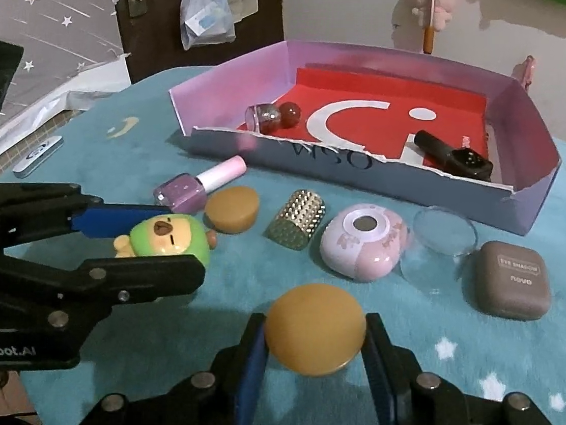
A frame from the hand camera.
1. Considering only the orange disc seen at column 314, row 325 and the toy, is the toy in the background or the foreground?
the background
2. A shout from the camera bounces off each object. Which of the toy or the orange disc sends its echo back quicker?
the orange disc
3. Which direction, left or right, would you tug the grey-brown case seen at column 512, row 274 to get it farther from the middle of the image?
right
